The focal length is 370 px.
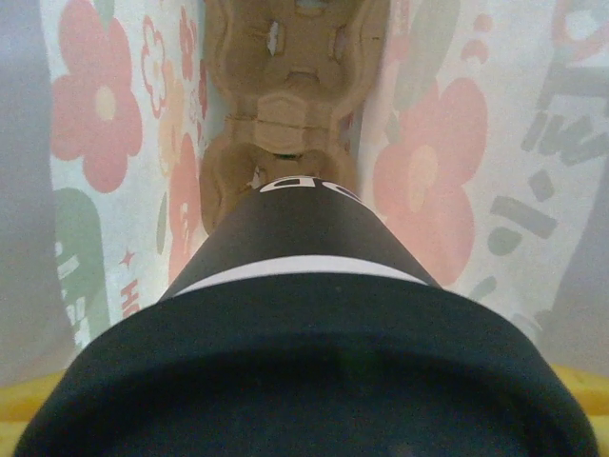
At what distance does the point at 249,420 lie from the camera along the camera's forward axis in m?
0.042

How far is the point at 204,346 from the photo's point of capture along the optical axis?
4.3 centimetres

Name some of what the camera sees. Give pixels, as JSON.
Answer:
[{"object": "brown cardboard cup carrier", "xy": [285, 105]}, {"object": "takeout coffee", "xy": [303, 352]}]

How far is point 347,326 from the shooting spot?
43mm
